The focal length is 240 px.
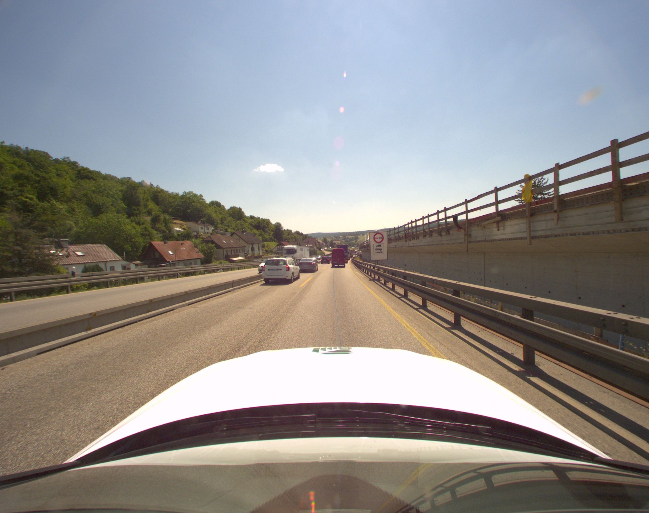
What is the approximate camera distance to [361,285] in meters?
13.0

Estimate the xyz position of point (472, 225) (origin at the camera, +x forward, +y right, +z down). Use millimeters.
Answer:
(12597, 7429, -1509)

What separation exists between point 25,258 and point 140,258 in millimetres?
29406

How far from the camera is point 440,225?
15.9m

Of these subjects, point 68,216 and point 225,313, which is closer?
point 225,313

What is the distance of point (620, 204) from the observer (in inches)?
242

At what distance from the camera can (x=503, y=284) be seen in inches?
473

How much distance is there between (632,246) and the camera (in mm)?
6513

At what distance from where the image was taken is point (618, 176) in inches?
238

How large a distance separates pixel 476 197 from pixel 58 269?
4510 centimetres

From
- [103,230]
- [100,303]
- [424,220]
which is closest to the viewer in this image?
[100,303]

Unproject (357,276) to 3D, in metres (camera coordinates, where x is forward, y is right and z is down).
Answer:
(19.24, 2.26, 1.64)

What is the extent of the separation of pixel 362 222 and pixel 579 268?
11.0 m

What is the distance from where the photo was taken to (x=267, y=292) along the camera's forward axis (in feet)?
35.2

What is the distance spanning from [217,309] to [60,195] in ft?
308

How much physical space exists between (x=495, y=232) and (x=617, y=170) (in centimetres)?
492

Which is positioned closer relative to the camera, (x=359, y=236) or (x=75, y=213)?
(x=359, y=236)

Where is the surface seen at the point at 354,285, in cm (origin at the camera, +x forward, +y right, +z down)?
(1313, 139, 162)

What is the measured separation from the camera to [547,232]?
826cm

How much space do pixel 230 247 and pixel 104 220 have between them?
2863cm

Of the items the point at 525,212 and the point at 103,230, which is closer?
the point at 525,212

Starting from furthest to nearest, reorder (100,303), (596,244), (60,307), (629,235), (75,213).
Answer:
1. (75,213)
2. (100,303)
3. (60,307)
4. (596,244)
5. (629,235)

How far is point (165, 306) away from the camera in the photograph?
705 cm
